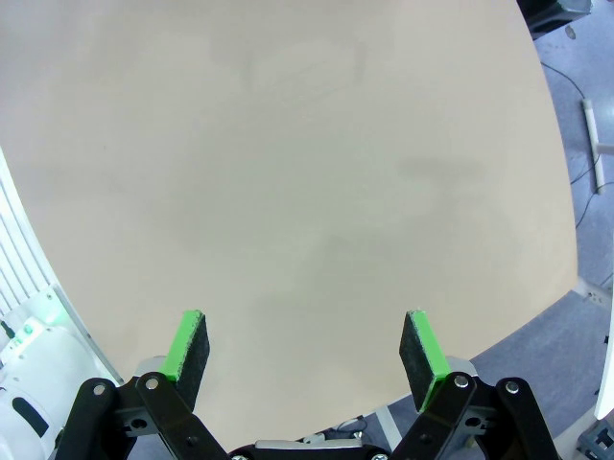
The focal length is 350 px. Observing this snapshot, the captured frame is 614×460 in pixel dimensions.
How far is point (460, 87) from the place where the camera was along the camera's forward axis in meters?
0.31

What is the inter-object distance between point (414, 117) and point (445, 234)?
4.91 inches

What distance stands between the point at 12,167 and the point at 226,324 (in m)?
0.29

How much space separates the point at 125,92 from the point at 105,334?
0.816 feet

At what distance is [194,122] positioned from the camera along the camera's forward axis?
283mm

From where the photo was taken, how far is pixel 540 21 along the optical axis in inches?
32.79

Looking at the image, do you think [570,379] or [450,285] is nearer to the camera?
[450,285]

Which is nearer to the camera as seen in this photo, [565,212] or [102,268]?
[102,268]

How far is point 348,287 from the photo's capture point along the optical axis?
342 mm

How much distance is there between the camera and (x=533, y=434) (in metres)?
0.06

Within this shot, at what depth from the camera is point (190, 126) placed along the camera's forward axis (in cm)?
28.4

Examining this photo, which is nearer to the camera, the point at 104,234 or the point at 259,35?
the point at 259,35

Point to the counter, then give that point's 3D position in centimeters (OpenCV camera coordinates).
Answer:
(289,172), at (-1.8, -5.8, 30.7)

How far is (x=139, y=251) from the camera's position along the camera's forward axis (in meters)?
0.30

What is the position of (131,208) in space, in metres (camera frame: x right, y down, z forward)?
(-0.165, -0.027, 0.293)

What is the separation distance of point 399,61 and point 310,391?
36.2 centimetres

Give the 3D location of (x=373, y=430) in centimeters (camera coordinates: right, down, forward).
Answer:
(30.6, 91.6, 144.2)

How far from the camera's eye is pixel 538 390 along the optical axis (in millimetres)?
1662
